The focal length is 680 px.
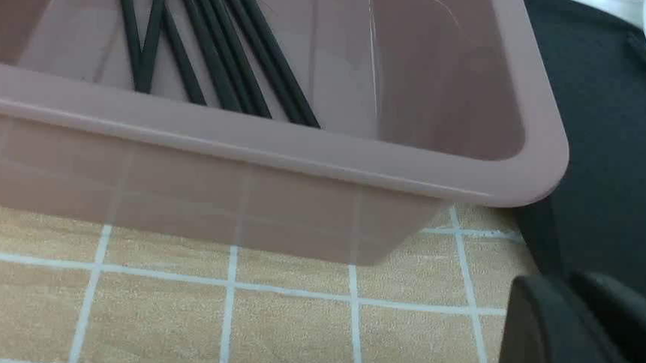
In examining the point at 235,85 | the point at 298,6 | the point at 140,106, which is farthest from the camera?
the point at 298,6

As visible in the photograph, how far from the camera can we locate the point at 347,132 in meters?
0.33

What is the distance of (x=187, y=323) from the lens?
0.24m

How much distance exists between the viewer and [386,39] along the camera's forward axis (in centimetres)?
37.9

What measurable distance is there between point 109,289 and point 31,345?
32 millimetres

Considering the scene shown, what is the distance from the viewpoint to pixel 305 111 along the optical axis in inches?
12.63

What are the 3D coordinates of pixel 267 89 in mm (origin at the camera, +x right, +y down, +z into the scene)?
(-27, -46, 333)

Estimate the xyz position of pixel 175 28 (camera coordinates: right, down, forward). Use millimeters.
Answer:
(-75, -79, 343)

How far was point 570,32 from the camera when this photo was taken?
0.45 meters

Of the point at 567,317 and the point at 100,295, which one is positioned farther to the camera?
the point at 100,295

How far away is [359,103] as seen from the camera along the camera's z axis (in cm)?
34.8

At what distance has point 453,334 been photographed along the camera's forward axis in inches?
10.57

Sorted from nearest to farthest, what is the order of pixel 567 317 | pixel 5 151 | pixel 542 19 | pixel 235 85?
pixel 567 317 → pixel 5 151 → pixel 235 85 → pixel 542 19

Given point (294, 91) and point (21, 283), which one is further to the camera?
point (294, 91)

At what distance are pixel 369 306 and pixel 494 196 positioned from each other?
0.09 meters

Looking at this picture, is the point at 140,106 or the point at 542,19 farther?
the point at 542,19

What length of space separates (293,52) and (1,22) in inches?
5.66

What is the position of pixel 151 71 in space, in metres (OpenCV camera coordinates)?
(-0.081, -0.052, 0.315)

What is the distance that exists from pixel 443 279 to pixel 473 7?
113 mm

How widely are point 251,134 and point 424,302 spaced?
0.13 metres

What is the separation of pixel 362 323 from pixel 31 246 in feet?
0.41

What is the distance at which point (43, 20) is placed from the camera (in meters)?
0.32

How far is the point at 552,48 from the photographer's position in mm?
426
